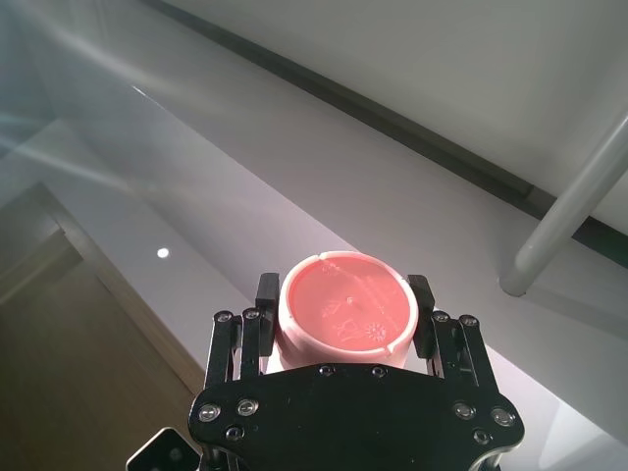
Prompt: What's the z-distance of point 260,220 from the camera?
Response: Around 36 inches

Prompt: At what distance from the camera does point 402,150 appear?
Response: Around 38 inches

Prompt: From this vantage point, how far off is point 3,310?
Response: Around 50 inches

